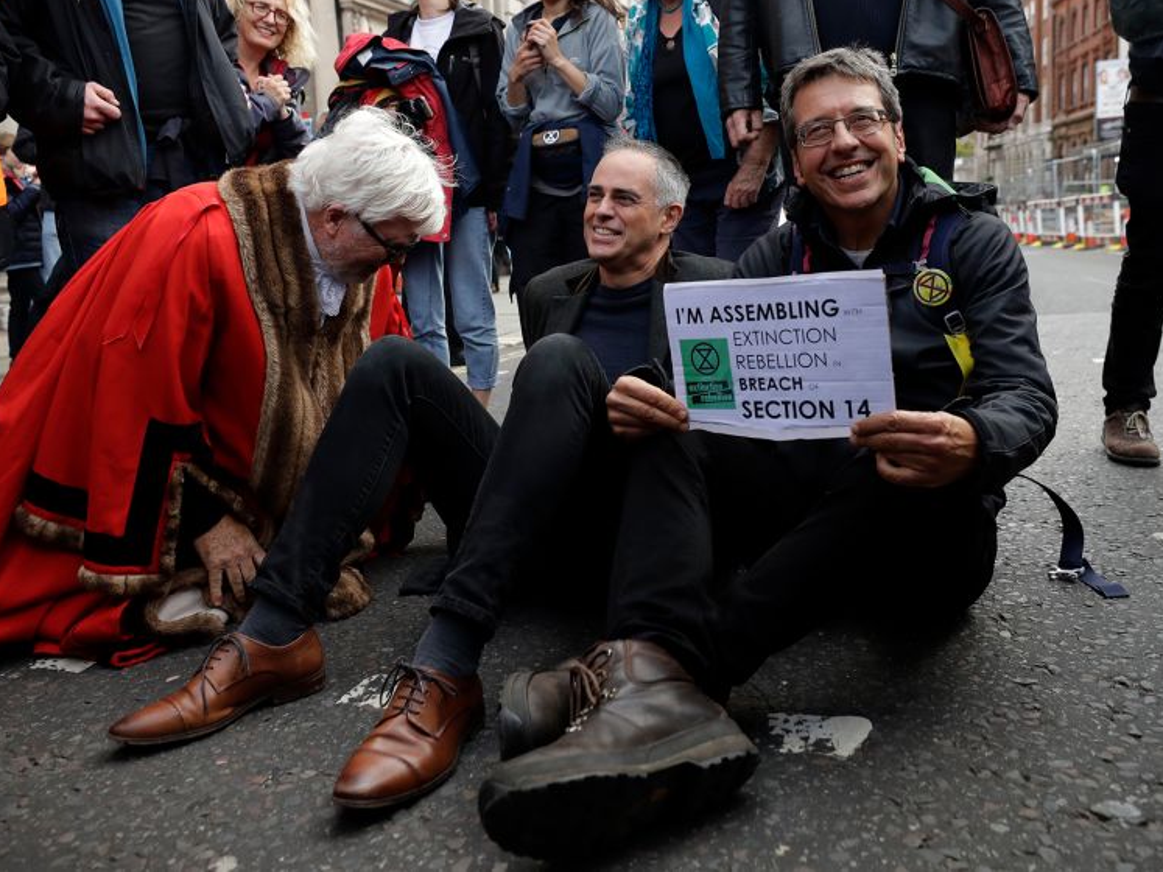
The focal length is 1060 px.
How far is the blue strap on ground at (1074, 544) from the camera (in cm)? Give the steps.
Endpoints: (1023, 473), (1105, 599)
Physical size ≈ 33.8 cm
Size in pixels = √((1105 - 1023)² + (599 - 473)²) = 150 px
Distance from the camera = focal length · physical size / size in pixels = 1060 · 33.8 / 150 = 238.9 cm
